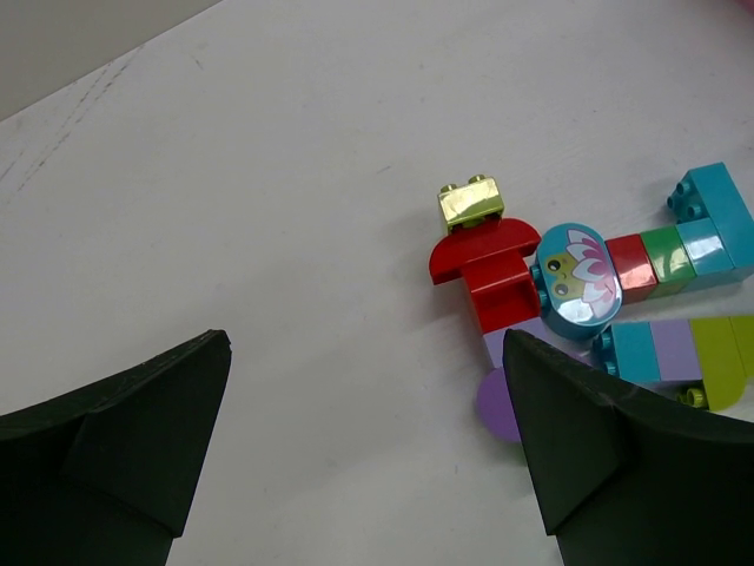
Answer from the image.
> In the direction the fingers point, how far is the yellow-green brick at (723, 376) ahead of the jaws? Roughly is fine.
0.03 m
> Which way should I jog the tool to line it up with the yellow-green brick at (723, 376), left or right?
Right
